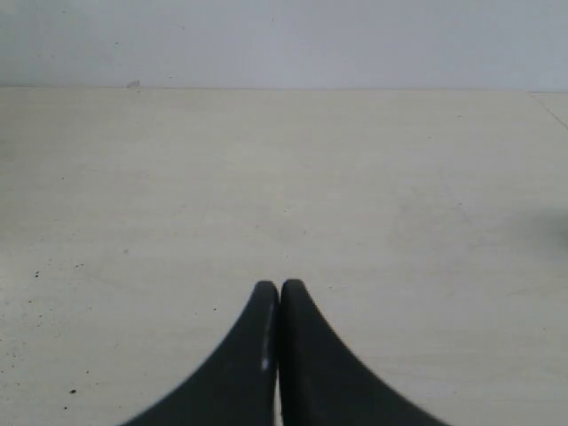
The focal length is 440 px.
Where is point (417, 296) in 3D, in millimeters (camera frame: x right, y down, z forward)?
(104, 80, 339)

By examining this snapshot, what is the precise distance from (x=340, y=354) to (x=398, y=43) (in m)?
0.615

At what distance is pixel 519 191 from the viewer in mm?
453

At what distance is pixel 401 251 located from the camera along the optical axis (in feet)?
1.245

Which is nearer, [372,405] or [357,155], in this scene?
[372,405]

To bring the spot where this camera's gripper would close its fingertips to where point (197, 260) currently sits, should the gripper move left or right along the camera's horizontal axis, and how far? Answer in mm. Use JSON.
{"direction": "left", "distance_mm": 72}

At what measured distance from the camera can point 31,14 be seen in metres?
0.616

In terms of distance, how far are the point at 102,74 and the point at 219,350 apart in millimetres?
672

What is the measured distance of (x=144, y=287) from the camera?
0.347 meters

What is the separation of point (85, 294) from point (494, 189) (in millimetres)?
398

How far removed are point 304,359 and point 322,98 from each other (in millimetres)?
596

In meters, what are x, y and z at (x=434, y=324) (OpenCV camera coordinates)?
(0.110, 0.095, 0.319)

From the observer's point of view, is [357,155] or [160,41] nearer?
[357,155]

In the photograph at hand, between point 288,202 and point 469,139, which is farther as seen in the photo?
point 469,139

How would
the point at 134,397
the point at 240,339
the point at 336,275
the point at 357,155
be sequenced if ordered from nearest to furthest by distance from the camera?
1. the point at 240,339
2. the point at 134,397
3. the point at 336,275
4. the point at 357,155

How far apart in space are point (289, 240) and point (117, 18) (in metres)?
0.433

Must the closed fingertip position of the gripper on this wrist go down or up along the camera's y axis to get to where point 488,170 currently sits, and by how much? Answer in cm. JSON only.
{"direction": "up", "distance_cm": 5.6}

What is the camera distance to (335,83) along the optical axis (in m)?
0.663

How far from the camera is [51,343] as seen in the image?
30.6 centimetres

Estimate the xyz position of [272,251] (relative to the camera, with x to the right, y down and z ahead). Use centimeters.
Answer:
(-0.9, 5.1, 37.9)

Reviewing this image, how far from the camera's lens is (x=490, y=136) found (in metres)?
0.551

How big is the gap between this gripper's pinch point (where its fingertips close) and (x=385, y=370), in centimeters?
20.0

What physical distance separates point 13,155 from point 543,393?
0.554 meters

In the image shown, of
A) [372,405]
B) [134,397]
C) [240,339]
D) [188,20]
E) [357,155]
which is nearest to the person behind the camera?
[372,405]

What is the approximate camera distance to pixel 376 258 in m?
0.372

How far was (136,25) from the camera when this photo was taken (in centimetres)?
62.1

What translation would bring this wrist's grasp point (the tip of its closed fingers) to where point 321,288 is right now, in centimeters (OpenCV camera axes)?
(3.1, 4.4, 22.5)
